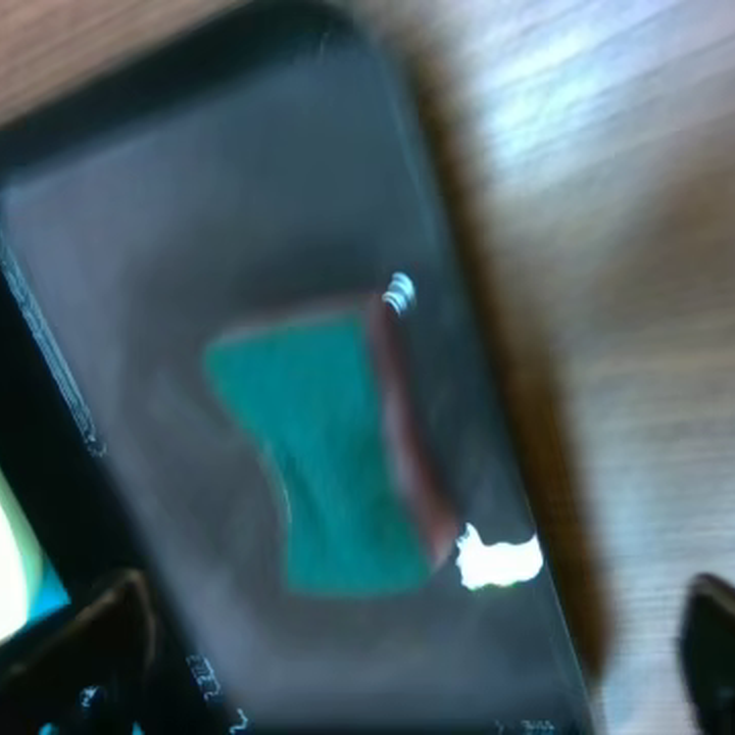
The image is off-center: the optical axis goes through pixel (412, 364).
What is the position of the sponge expressed in the camera frame? Axes: x right, y down, z forward. Answer in mm.
(-35, 1, 211)
